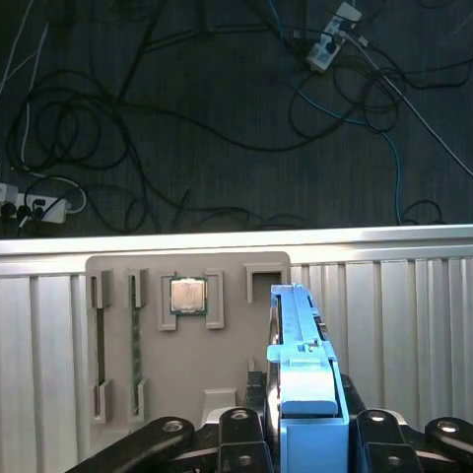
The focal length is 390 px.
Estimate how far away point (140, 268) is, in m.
0.39
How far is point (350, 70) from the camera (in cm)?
127.3
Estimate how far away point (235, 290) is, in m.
0.40
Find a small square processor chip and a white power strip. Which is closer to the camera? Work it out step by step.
Small square processor chip: at (188, 295), depth ≈ 38.9 cm
White power strip: at (55, 211), depth ≈ 116.2 cm
Compare the depths: 38.9 < 116.2
Closer: small square processor chip
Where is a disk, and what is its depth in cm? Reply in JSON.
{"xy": [292, 321], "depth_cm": 17.0}
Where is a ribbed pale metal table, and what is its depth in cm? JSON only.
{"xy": [436, 325], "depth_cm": 43.1}
